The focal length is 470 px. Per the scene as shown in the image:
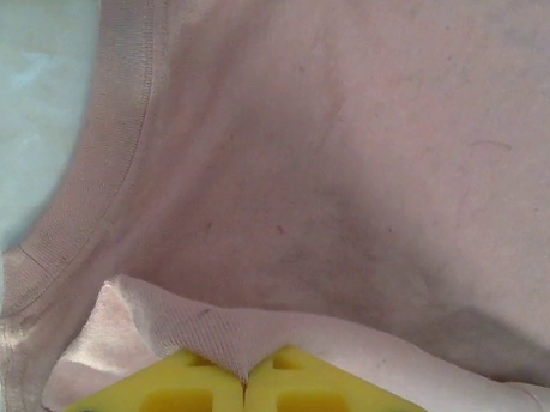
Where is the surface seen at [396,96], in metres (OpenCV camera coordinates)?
(0.056, -0.051, 0.220)

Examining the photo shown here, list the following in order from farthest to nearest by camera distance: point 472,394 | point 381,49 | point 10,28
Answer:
point 472,394 → point 381,49 → point 10,28

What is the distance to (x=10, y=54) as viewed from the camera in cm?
17.7

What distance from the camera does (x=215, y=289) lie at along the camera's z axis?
0.21 meters

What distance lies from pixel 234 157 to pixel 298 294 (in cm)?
7.2

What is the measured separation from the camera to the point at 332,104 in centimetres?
21.3

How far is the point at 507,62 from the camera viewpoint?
0.23 m

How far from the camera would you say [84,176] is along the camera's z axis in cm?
19.2

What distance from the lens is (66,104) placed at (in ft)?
0.61

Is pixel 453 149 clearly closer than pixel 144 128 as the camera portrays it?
No

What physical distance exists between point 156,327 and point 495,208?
204mm

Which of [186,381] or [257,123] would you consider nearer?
[186,381]

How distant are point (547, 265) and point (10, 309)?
0.26 meters

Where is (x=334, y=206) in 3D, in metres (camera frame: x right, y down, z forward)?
(0.028, 0.000, 0.222)

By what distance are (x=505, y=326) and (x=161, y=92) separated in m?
0.21

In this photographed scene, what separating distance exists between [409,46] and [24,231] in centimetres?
18.8

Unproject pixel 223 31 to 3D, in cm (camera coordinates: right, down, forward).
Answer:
(-2.2, -7.4, 19.6)

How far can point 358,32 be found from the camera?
8.29 inches

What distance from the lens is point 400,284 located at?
0.780 ft

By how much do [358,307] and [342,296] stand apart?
0.01m

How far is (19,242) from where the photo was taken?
0.623ft

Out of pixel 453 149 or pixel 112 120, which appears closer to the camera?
pixel 112 120

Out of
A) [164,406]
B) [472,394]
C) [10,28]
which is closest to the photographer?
[164,406]
